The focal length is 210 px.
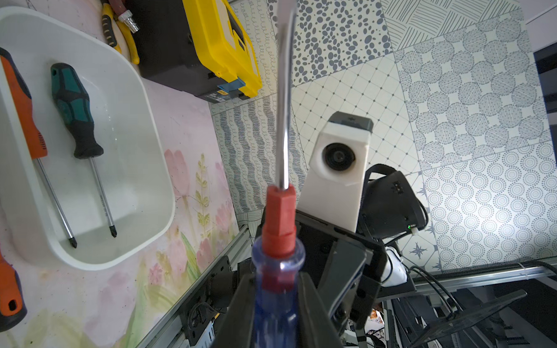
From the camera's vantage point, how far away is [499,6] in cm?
58.7

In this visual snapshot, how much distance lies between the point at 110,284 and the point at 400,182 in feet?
1.208

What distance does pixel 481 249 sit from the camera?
2.180ft

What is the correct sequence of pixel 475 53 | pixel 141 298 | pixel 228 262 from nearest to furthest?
pixel 141 298, pixel 228 262, pixel 475 53

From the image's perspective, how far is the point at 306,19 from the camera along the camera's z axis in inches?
26.88

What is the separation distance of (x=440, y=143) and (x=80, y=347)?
0.860 m

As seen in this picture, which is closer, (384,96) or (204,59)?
(204,59)

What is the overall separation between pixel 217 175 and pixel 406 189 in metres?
0.527

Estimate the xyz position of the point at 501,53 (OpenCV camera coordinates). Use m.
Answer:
(0.627, -0.318, 0.595)

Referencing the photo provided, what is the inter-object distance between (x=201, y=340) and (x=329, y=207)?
405mm

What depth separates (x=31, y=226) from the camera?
0.581 feet

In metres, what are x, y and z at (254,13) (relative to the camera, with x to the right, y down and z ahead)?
(-0.084, -0.522, 0.711)

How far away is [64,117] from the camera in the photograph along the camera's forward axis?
0.799ft

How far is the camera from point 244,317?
7.0cm

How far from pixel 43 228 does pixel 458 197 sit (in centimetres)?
88.4

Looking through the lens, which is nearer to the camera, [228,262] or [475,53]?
[228,262]

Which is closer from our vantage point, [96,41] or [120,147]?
[96,41]

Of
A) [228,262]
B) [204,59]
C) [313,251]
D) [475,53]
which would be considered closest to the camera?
[313,251]

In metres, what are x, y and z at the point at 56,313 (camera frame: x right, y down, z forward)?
(-0.229, 0.134, 0.218)

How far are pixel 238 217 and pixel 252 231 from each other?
2.85 inches

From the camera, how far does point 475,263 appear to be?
673mm

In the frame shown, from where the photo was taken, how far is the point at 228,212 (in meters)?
0.656

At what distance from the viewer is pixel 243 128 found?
0.750 metres
